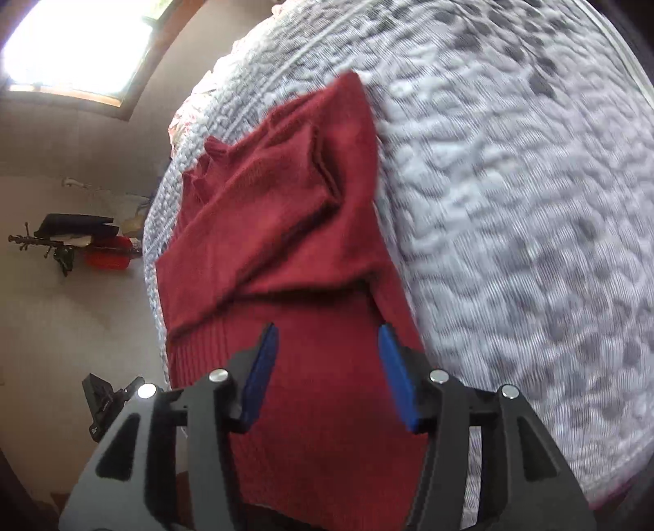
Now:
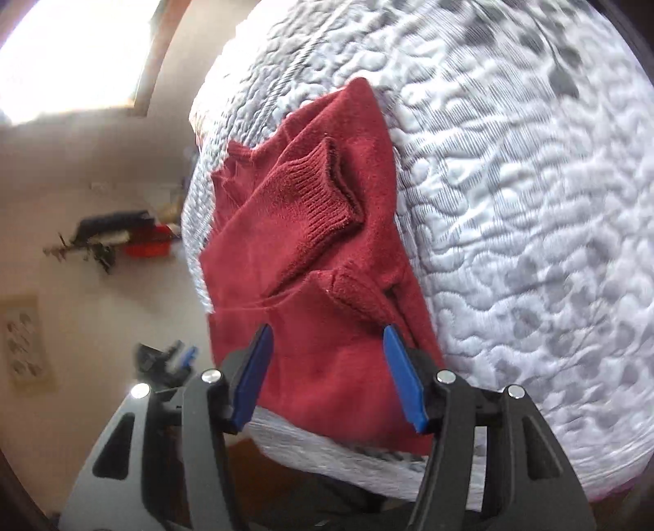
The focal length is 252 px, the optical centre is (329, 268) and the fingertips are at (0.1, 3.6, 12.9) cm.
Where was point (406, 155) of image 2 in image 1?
[389, 143]
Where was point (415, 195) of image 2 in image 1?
[396, 180]
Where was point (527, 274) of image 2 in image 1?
[518, 253]
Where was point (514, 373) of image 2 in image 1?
[509, 367]
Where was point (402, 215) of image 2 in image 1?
[380, 201]
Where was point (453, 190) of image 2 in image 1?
[436, 173]
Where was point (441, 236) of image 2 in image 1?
[423, 219]
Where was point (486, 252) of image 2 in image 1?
[472, 232]
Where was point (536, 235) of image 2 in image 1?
[523, 213]
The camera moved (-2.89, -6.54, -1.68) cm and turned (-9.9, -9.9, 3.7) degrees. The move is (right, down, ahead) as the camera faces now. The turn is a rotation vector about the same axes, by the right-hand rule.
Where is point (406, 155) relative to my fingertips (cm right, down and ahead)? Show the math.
In image 1: (389, 143)
Lens distortion: too large to triangulate
Estimated depth ≈ 18.1 cm
Right of the camera ≈ 6.2 cm
Down from the camera ≈ -9.1 cm
From the fingertips = (right, down, depth) - fingertips = (6.2, -9.1, 18.1) - (0.1, 3.6, 12.9) = (6.1, -12.7, 5.2) cm
Would closing now pinch that exact spot? no
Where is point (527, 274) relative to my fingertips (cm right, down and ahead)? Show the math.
In image 1: (518, 253)
Lens distortion: too large to triangulate
Estimated depth ≈ 13.8 cm
Right of the camera ≈ 14.1 cm
Down from the camera ≈ 0.5 cm
From the fingertips = (right, down, depth) - fingertips = (14.1, 0.5, 13.8) - (0.1, 3.6, 12.9) = (14.0, -3.1, 0.9) cm
Would closing now pinch that exact spot? no
